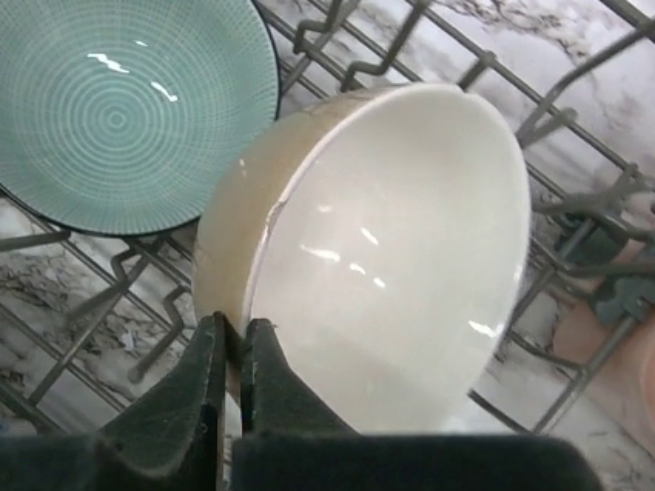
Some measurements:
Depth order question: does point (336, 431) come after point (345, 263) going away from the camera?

Nope

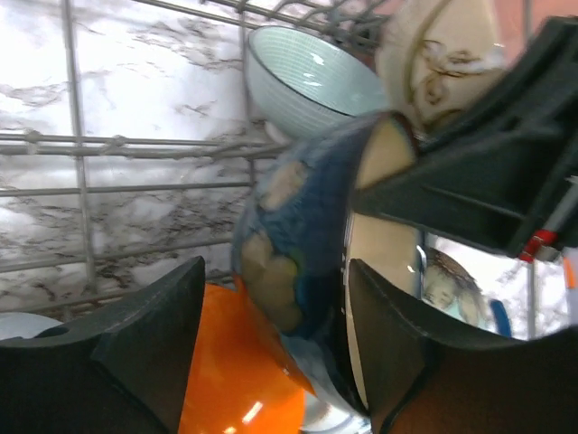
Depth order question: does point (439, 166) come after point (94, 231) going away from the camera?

Nope

